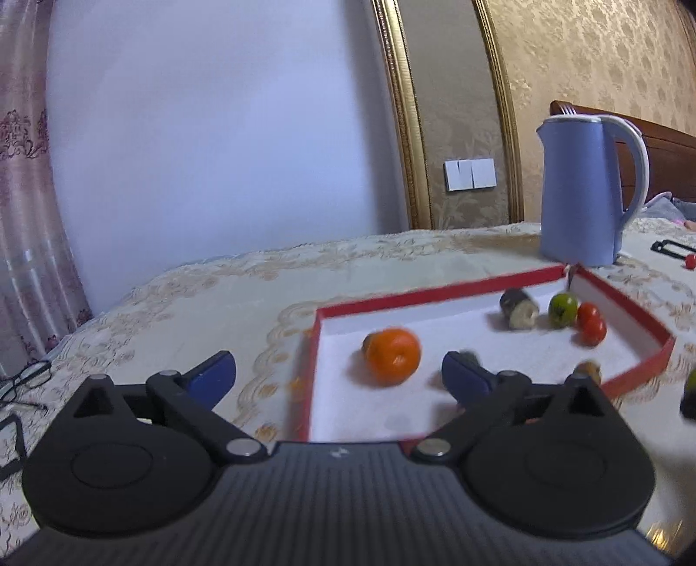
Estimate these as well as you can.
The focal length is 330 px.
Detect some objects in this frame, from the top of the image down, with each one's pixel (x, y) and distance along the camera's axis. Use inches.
- white wall switch: [464, 166]; 35.6 in
- white wall switch: [451, 167]; 35.5 in
- white wall switch: [483, 170]; 35.9 in
- blue electric kettle: [584, 219]; 15.0 in
- green round fruit: [563, 307]; 10.5 in
- red cherry tomato: [587, 311]; 10.0 in
- red cherry tomato: [594, 331]; 9.2 in
- orange tangerine: [392, 355]; 9.8 in
- white red shallow box: [342, 402]; 9.9 in

